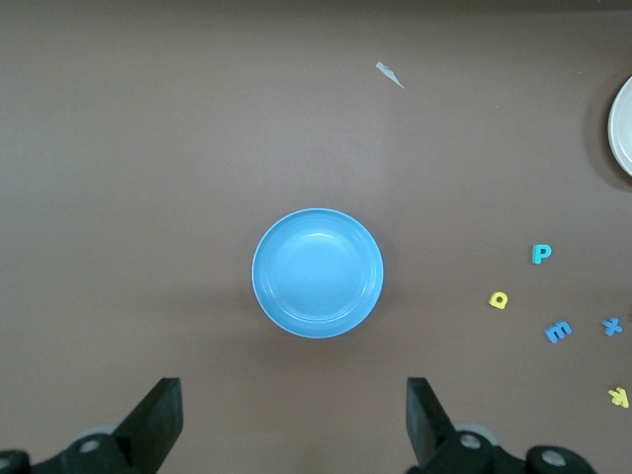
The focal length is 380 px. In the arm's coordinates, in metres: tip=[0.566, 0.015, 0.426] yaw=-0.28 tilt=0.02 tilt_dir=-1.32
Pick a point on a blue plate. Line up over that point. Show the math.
Blue plate: at (317, 262)
Where the gripper would land: (309, 252)
Error right in the picture ~ 0.012 m
Error up in the picture ~ -0.015 m
Picture right, in the arm's axes = (cos(yaw), sin(yaw)) = (cos(-0.28), sin(-0.28)) = (0.961, -0.276)
Picture up, in the arm's axes = (-sin(yaw), cos(yaw)) = (0.276, 0.961)
Move = error right * picture right + error up * picture up = 0.012 * (0.961, -0.276) + (-0.015) * (0.276, 0.961) = (0.007, -0.018) m
Target = tip + move = (0.566, 0.015) + (0.007, -0.018) = (0.573, -0.003) m
Distance to move = sqrt(0.007**2 + (-0.018)**2) = 0.019 m
Lined up before the move (within 0.02 m)? 0.019 < 0.02, so yes
